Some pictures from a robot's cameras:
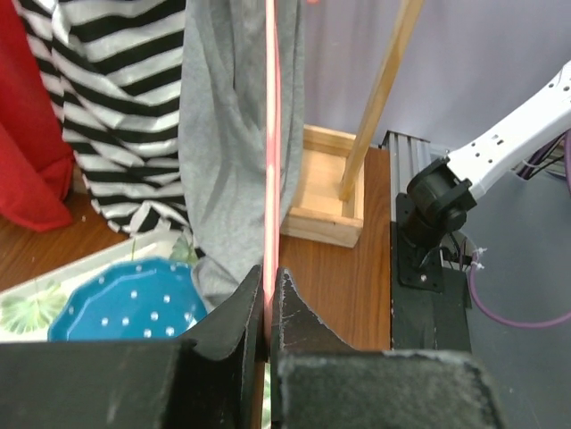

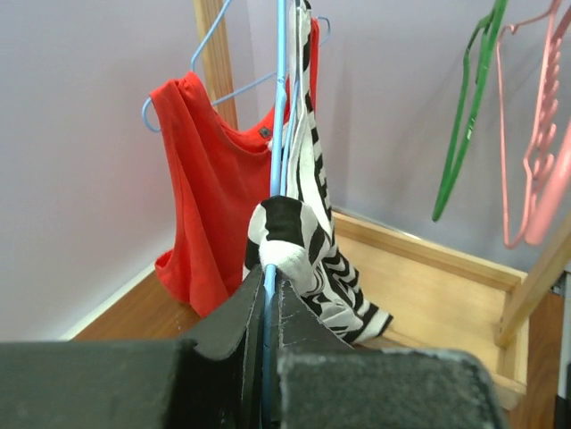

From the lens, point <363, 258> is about 71.4 centimetres away.
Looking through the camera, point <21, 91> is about 45.7 centimetres away.
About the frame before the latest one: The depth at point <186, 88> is 35.9 centimetres.
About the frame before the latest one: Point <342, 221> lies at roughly 52.8 centimetres from the camera.
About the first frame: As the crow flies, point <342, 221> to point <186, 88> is 28.7 centimetres.
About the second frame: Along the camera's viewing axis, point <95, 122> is 55.4 centimetres out.
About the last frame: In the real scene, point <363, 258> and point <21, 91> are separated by 62.2 centimetres, point to point.
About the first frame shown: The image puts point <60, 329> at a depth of 39.5 centimetres.
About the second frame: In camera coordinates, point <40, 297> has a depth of 57.1 centimetres.
